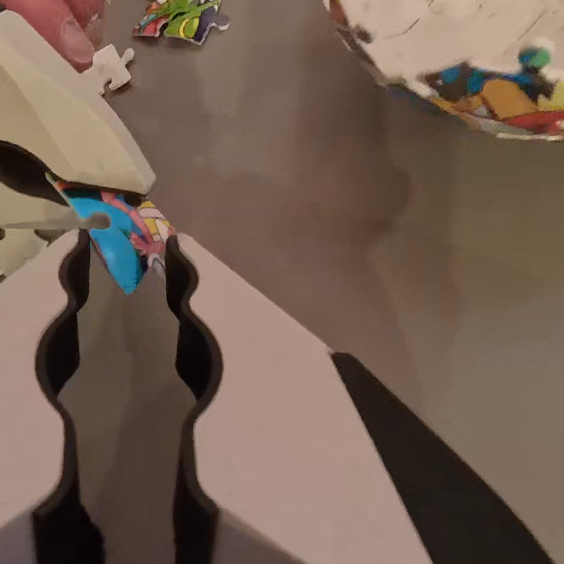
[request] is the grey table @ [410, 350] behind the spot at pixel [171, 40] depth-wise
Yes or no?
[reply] No.
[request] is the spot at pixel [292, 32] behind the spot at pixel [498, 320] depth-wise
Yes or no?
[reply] Yes.
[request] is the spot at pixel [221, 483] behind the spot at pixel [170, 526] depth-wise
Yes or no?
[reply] No.
